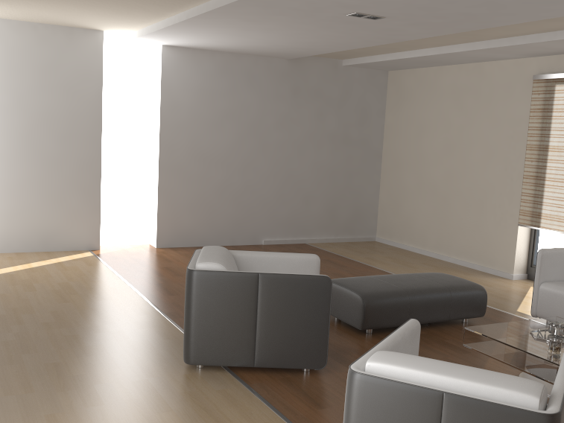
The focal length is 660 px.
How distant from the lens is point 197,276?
4060 millimetres

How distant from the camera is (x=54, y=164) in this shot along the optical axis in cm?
769

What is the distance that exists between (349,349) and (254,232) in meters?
4.38

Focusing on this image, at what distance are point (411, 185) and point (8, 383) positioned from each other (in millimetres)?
6509

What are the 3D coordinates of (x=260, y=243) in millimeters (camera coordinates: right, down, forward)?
(-296, 445, 9054)

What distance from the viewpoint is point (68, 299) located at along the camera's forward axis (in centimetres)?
573

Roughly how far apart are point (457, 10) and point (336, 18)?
1090mm

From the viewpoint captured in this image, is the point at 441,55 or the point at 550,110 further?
the point at 441,55

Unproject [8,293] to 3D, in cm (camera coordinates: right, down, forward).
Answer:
(-240, 72, 582)

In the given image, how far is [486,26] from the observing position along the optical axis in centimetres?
560

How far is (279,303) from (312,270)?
0.76 metres

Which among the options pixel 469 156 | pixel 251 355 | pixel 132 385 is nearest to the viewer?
pixel 132 385

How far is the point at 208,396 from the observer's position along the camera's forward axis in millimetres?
3778

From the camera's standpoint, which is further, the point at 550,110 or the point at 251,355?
the point at 550,110

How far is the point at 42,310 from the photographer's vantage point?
5.34m

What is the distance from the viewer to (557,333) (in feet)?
14.0

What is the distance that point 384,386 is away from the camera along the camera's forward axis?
238cm

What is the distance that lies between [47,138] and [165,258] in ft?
6.29

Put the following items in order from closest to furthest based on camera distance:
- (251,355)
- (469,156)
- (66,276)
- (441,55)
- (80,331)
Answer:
(251,355)
(80,331)
(66,276)
(441,55)
(469,156)

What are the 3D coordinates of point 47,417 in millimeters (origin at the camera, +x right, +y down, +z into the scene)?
(-1213, 1065, 3402)

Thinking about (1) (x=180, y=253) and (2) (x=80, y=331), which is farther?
(1) (x=180, y=253)

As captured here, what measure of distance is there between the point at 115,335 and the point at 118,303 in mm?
900

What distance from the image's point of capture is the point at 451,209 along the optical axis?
8489mm
